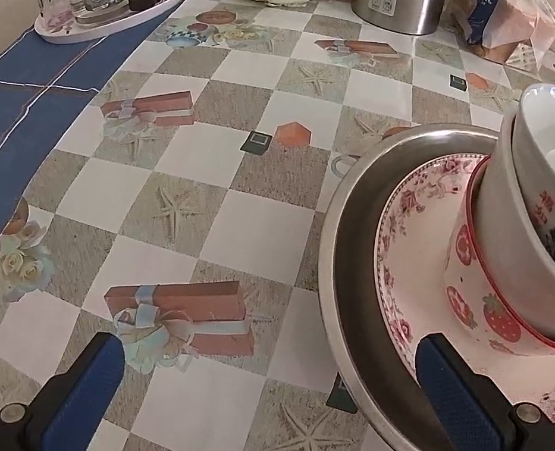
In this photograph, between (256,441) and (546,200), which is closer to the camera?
(546,200)

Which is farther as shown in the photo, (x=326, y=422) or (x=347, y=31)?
(x=347, y=31)

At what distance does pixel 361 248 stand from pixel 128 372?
158 mm

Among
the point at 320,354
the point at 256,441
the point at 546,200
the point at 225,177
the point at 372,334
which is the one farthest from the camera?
the point at 225,177

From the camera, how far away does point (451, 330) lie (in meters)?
0.187

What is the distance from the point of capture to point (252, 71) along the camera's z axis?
350mm

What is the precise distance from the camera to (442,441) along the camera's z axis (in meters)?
0.134

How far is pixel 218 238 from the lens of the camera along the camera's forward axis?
25.1cm

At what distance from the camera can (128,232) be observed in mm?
252

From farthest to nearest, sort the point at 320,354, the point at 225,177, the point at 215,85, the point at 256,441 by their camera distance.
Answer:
the point at 215,85
the point at 225,177
the point at 320,354
the point at 256,441

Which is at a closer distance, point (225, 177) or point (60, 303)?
point (60, 303)

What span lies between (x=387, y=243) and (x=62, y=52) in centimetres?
47.4

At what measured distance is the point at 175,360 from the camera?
8.12 inches

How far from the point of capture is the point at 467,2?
14.65 inches

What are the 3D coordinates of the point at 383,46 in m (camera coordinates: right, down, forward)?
(0.128, -0.215, 0.387)

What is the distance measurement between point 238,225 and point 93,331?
126 mm

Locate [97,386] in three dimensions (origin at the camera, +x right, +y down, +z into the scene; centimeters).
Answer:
(-5.1, 4.5, 8.7)

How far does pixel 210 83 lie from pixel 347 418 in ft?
1.032

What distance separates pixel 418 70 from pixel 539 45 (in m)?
0.193

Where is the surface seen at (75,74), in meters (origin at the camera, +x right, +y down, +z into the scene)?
(-0.238, -0.182, 0.360)

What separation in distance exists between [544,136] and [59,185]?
344 millimetres

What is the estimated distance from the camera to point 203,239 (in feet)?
0.821

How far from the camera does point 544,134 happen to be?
0.133 metres
